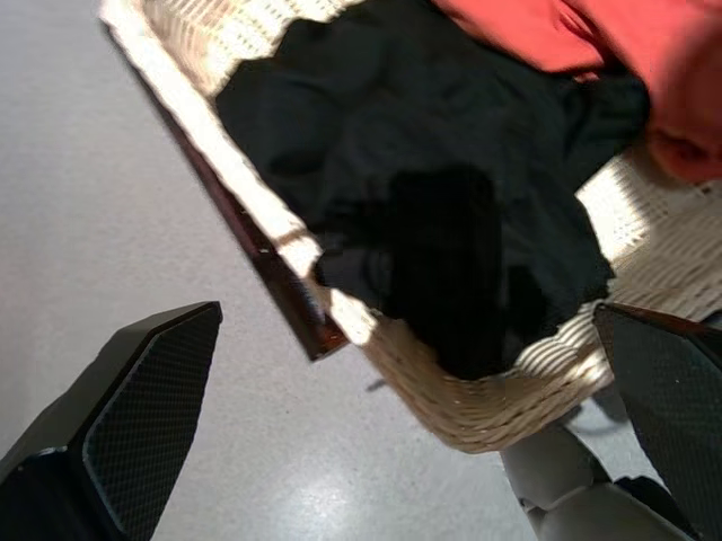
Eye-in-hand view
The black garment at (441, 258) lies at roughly 22.0 cm from the camera.
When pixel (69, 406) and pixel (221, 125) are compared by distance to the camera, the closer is pixel (69, 406).
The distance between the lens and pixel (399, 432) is 61.2 cm.
